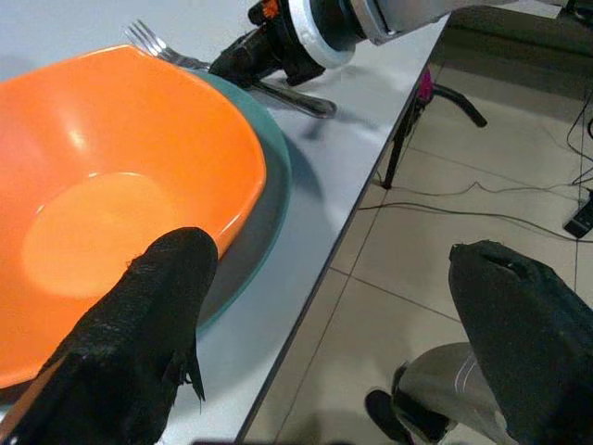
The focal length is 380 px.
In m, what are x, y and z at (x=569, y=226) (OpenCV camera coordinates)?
(0.677, 0.012, 0.946)

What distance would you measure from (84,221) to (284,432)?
2.301ft

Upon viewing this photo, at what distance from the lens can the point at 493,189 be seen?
3.329 feet

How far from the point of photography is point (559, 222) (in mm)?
964

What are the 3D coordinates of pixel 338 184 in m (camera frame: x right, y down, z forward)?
(0.024, -0.024, 0.238)

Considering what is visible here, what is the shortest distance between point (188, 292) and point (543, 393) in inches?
2.68

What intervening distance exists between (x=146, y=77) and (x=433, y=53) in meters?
0.227

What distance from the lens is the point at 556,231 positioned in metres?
0.952

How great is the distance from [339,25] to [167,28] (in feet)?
0.663

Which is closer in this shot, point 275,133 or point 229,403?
point 229,403

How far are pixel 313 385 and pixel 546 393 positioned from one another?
2.664ft

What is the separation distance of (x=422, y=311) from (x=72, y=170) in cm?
80.3

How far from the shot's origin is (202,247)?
0.291ft

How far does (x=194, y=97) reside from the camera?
8.31 inches

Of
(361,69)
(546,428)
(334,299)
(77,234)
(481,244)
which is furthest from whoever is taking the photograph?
(334,299)

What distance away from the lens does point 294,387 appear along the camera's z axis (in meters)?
0.808

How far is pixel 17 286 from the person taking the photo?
19.7 cm

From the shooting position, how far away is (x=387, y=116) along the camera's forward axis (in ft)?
0.883

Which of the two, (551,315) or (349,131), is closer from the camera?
(551,315)

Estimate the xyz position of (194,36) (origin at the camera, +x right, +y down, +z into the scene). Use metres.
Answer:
(-0.094, -0.164, 0.331)

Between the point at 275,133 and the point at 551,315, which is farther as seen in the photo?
the point at 275,133

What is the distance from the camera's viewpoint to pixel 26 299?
19.2 centimetres

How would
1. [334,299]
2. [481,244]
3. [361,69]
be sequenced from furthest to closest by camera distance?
1. [334,299]
2. [361,69]
3. [481,244]
